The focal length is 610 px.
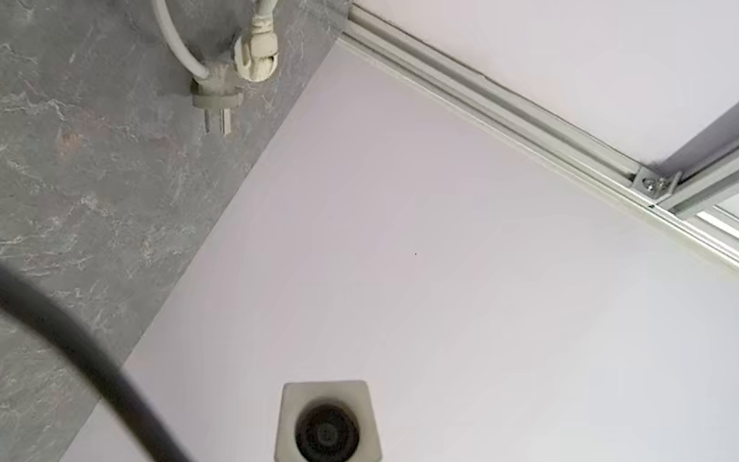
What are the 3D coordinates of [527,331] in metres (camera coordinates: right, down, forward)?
(0.159, 0.098, 0.682)

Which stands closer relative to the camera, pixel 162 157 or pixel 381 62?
pixel 162 157

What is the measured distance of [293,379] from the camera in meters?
0.650

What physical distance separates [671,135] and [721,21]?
15.5 cm

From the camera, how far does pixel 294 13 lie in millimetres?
490

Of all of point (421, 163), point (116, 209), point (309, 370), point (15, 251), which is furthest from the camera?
point (421, 163)

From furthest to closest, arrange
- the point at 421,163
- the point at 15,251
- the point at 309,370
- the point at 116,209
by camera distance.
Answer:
the point at 421,163, the point at 309,370, the point at 116,209, the point at 15,251

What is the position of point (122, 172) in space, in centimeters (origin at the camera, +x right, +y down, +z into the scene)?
(-15.3, -3.4, 35.6)

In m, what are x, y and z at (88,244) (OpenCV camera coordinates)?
(-0.178, 0.008, 0.364)

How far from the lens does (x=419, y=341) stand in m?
0.670

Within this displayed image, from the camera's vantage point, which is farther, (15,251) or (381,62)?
(381,62)

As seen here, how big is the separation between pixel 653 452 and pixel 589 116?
322mm

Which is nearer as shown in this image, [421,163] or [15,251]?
[15,251]

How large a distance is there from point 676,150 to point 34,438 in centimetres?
63.7

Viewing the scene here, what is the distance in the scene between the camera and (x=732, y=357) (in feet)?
2.281

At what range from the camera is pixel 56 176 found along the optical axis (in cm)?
29.3

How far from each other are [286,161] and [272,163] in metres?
0.016

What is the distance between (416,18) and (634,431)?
1.504 ft

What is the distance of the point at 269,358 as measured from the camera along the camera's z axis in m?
0.651

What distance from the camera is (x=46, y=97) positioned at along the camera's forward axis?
0.835 feet

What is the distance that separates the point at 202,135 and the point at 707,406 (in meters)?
0.566

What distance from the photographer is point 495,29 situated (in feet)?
2.070

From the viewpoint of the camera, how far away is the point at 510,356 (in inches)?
26.61
